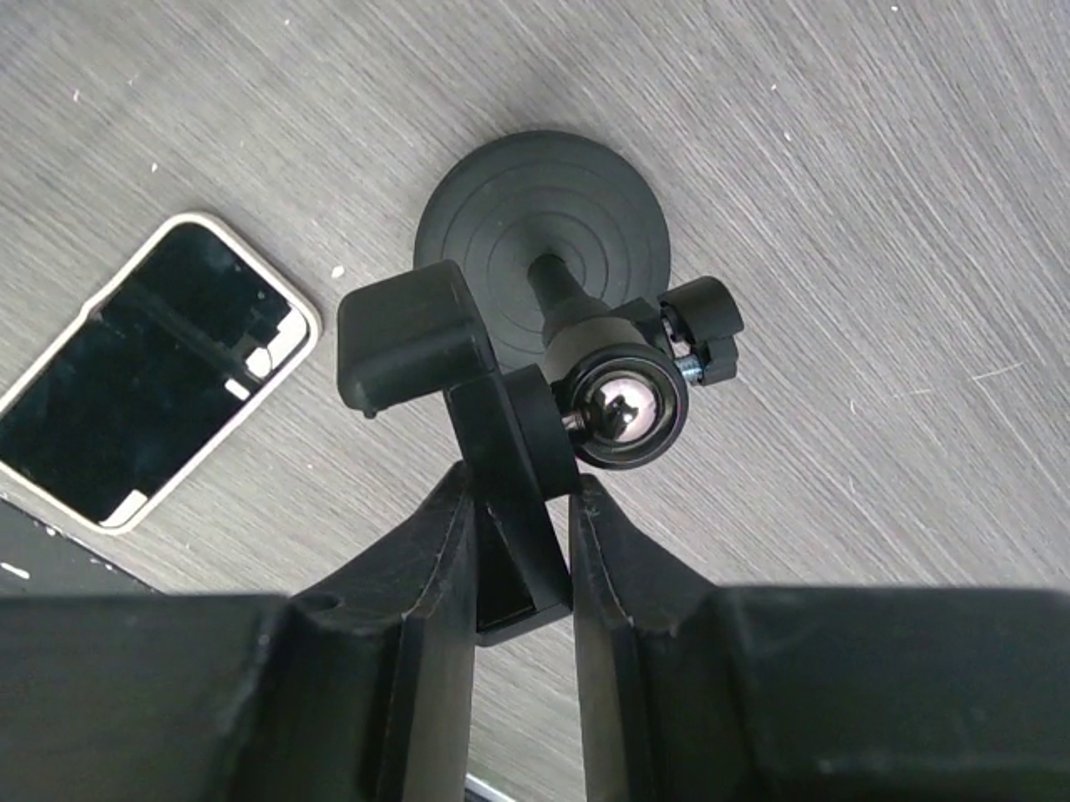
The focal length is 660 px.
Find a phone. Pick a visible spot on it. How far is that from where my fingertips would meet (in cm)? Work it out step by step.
Where the fingertips would meet: pixel (525, 479), depth: about 14.9 cm
Phone: pixel (169, 358), depth: about 27.9 cm
Forward = object depth - fingertip depth = 27.9 - 14.9 = 13.0 cm
Right of the fingertips: about -15.5 cm
Down from the fingertips: about -3.6 cm
Total distance = sqrt(forward^2 + right^2 + down^2) = sqrt(13.0^2 + (-15.5)^2 + (-3.6)^2) = 20.5 cm
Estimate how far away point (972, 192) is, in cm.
30.5
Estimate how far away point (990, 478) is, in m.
0.371
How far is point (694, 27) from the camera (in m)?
0.264
